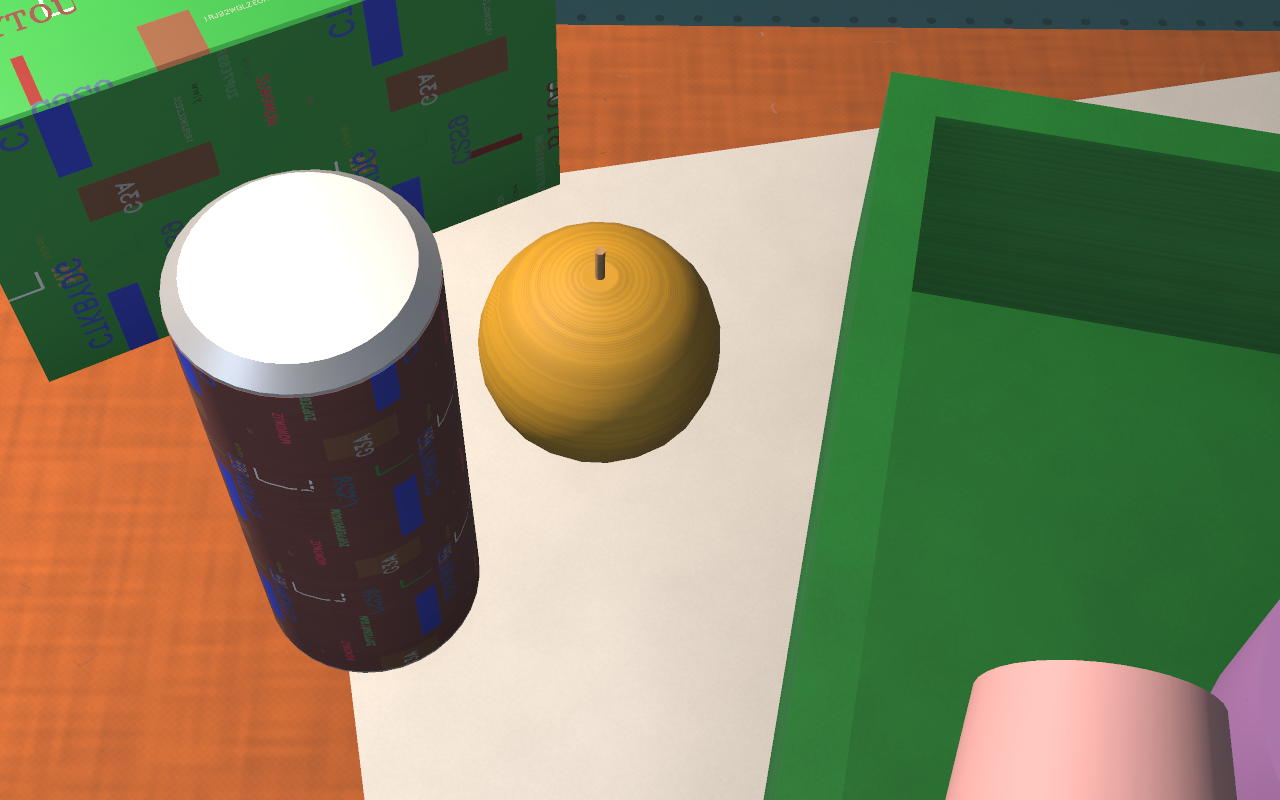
Which would the camera see as farther away: the can near (331,409) or the spot at (392,184)?
The spot at (392,184), it's more distant.
What's the distance from my viewpoint to the spot at (706,536)? Answer in inches.
Around 17.3 inches.
From where this photo was taken, how far away is the spot at (898,511)? Answer in inches.
It's about 17.3 inches away.
Estimate the true distance between the can near (331,409) and the spot at (903,794). Answer in inches.
My estimate is 6.9 inches.
Estimate the distance from the camera to the spot at (903,794). Answer in inches.
Roughly 15.7 inches.
Could you work out the distance between the spot at (898,511) and the spot at (731,761)? Answer in inches.
Close to 3.2 inches.
